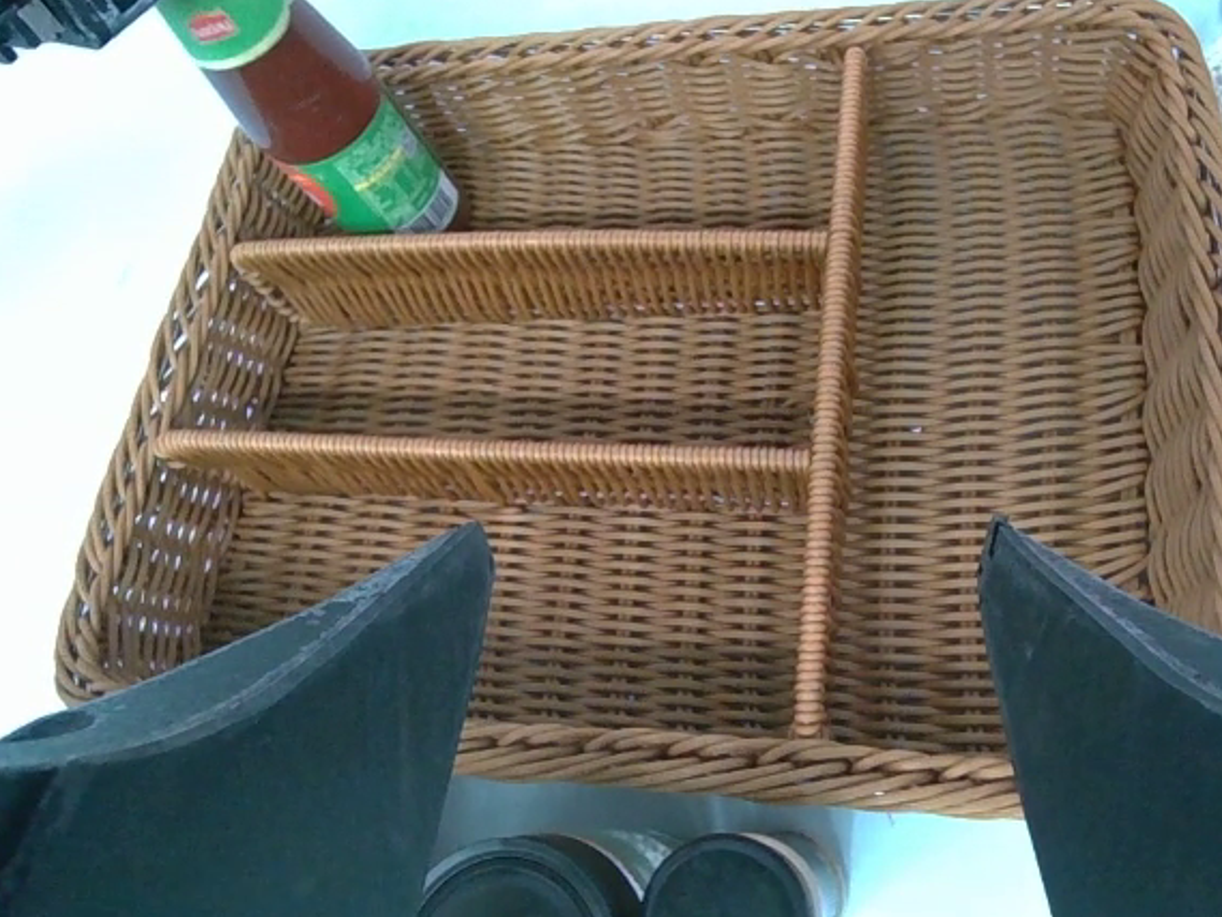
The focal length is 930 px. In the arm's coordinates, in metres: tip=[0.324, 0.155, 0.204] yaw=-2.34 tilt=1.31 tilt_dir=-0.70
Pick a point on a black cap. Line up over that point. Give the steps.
Black cap: pixel (729, 900)
Spot straight below the gripper: (853, 712)
Offset right in the image ≈ -0.021 m
Offset up in the image ≈ -0.054 m
Image right, in the arm's axes = (cos(yaw), sin(yaw)) = (cos(-2.34), sin(-2.34)) = (-0.696, -0.718)
Image up, in the arm's axes = (-sin(yaw), cos(yaw)) = (0.718, -0.696)
Move = offset right × image right + offset up × image up = -0.021 × (-0.696, -0.718) + (-0.054) × (0.718, -0.696) = (-0.024, 0.053) m
New position = tip + move = (0.324, 0.155) + (-0.024, 0.053) = (0.300, 0.208) m
Distance to move = √((-0.024)² + 0.053²) = 0.058 m
Lined up before the move (within 0.02 m)? 0.058 ≥ 0.02, so no
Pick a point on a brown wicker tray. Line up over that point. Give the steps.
Brown wicker tray: pixel (836, 314)
Spot straight below the gripper: (853, 712)
Offset right in the image ≈ 0.006 m
Offset up in the image ≈ 0.123 m
Image right, in the arm's axes = (cos(yaw), sin(yaw)) = (cos(-2.34), sin(-2.34)) = (-0.696, -0.718)
Image up, in the arm's axes = (-sin(yaw), cos(yaw)) = (0.718, -0.696)
Move = offset right × image right + offset up × image up = 0.006 × (-0.696, -0.718) + 0.123 × (0.718, -0.696) = (0.084, -0.090) m
New position = tip + move = (0.324, 0.155) + (0.084, -0.090) = (0.408, 0.065) m
Distance to move = √(0.084² + (-0.090)²) = 0.123 m
Lined up before the move (within 0.02 m)? 0.123 ≥ 0.02, so no
